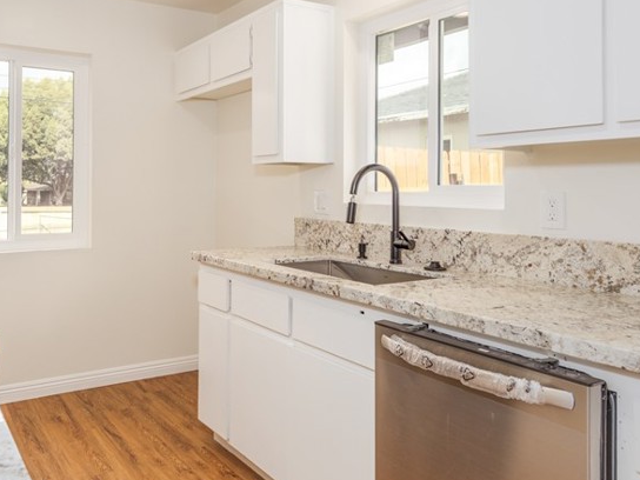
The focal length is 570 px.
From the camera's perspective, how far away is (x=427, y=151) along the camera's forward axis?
2568 mm

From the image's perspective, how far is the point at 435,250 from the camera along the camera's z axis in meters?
2.39

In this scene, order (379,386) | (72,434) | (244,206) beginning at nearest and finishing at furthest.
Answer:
(379,386)
(72,434)
(244,206)

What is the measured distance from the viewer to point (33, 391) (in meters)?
3.18

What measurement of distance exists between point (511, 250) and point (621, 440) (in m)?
0.92

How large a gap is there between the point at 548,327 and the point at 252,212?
232cm

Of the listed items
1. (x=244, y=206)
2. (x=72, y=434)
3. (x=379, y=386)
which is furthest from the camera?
(x=244, y=206)

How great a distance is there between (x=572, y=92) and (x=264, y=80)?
149 centimetres

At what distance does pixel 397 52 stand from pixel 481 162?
71 cm

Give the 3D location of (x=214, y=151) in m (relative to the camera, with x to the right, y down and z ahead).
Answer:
(-0.75, -0.62, 3.85)

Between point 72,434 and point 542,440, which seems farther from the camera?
point 72,434

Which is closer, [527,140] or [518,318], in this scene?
[518,318]

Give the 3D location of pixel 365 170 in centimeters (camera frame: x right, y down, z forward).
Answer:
(17, -30, 244)

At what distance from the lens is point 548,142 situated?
5.96 ft

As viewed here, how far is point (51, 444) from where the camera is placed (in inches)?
104

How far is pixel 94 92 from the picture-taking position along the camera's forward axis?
10.8 ft

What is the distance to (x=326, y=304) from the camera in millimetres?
1972

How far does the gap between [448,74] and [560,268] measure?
3.09 feet

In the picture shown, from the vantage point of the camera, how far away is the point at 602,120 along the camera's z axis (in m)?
1.67

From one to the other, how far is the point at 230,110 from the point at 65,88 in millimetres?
1076

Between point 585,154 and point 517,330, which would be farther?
point 585,154

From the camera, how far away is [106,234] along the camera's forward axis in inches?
135

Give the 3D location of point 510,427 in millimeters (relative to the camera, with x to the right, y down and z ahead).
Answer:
(415, 420, 1436)
